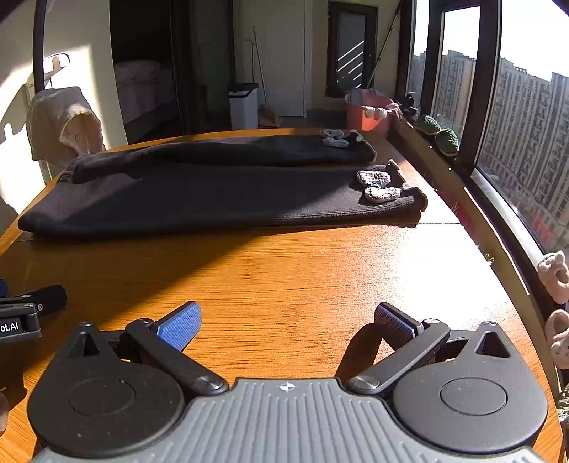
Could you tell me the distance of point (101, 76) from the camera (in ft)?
1.954

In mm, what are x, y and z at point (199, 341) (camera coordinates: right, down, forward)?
(-51, 56, 135)

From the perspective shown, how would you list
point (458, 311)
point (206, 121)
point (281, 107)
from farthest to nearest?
point (281, 107)
point (206, 121)
point (458, 311)

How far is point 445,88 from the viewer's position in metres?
1.243

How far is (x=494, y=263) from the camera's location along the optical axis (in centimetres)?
70.4

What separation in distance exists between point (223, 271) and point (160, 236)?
0.073 metres

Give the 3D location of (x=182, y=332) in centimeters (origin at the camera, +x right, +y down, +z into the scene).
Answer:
(-4.6, 3.9, 10.1)

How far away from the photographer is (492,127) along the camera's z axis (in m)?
0.837

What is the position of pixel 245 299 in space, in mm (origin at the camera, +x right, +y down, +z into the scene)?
(-27, 36, 157)

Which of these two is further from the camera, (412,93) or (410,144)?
(412,93)

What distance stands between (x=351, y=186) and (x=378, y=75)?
2.358m

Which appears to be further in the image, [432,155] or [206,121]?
[206,121]

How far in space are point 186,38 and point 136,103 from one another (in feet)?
2.200

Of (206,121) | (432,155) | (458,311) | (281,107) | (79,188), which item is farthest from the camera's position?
(281,107)

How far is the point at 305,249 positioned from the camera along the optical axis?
0.192 metres

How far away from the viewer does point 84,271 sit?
0.168 metres

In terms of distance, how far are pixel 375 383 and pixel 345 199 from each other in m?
0.190

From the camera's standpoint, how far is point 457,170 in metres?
1.046

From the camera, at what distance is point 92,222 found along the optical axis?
20.9 cm

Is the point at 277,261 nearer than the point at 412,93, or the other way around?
the point at 277,261

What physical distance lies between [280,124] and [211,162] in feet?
6.713

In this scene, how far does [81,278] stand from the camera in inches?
6.42

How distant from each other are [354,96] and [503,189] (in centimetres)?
147.9
